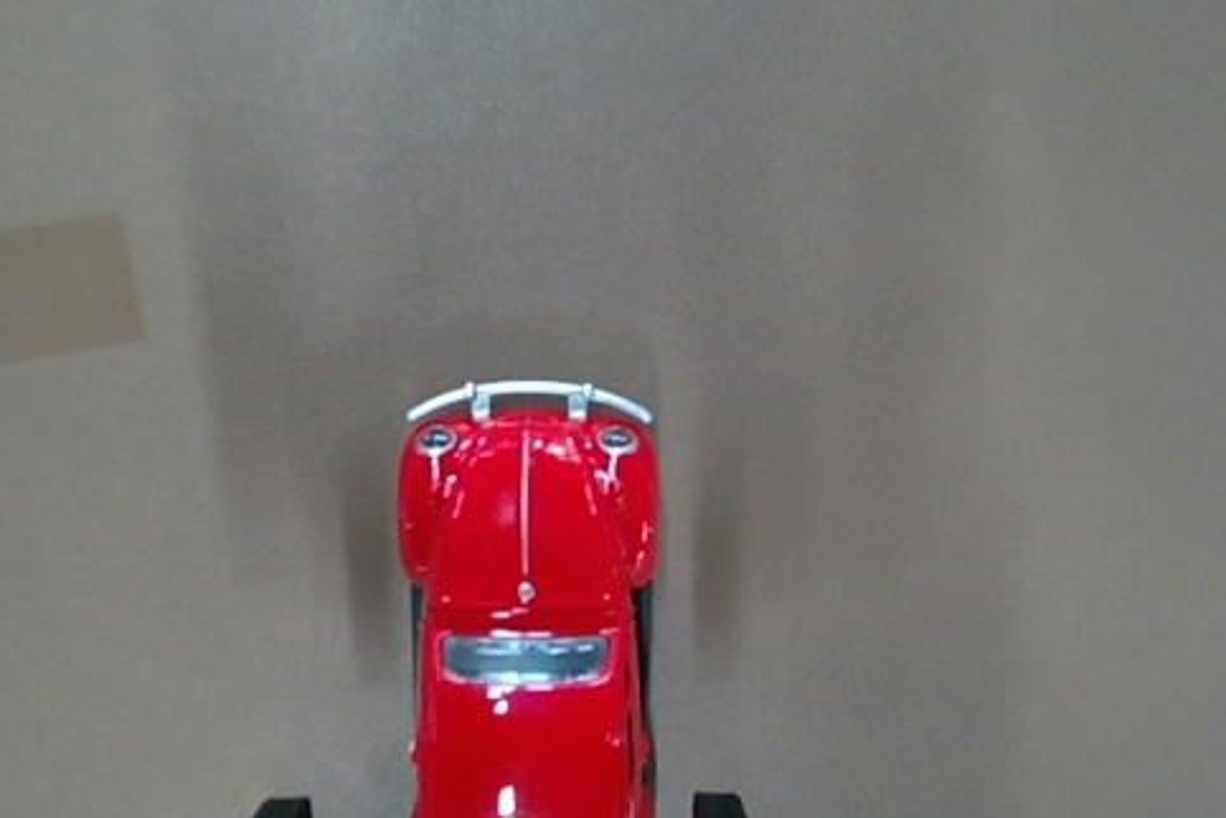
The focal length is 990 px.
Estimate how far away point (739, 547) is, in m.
0.185
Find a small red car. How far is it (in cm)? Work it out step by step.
Pixel: (526, 489)
Edge pixels: (415, 685), (645, 685)
Span in pixels = 645 - 415 = 230 px
Actual span ~ 3.6 cm
Depth = focal length * actual span / span in pixels = 990 * 3.6 / 230 = 15.5 cm
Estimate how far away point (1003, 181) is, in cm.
17.5
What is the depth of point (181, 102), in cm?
17.4
